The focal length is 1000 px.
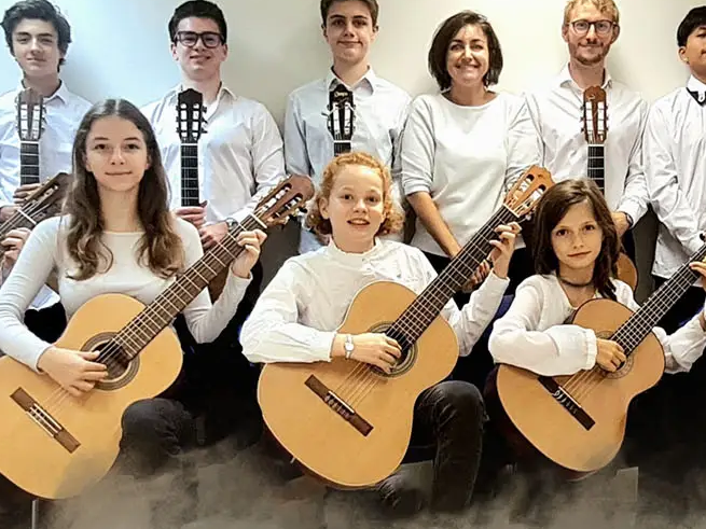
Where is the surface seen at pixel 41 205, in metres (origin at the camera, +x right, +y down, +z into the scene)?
(-0.68, -0.13, 2.34)

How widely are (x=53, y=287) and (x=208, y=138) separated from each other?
47 cm

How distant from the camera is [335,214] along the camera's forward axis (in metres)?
2.24

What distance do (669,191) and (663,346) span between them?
384mm

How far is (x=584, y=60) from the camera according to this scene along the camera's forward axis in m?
2.29

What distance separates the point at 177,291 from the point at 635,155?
1.09 metres

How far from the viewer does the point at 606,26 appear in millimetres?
2283

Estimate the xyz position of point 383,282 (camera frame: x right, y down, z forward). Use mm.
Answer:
(67, 40, 2144)

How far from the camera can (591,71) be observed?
7.55 feet

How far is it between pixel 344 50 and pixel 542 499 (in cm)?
112

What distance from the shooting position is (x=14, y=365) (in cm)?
221

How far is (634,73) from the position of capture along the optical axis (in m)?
2.32

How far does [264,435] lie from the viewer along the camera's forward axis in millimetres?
2173

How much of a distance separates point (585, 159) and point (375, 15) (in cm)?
59

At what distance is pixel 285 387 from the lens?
6.95 feet

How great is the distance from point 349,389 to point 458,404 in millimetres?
231

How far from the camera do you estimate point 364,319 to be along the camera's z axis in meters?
2.12

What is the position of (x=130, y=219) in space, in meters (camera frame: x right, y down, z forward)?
(-0.48, -0.10, 2.28)
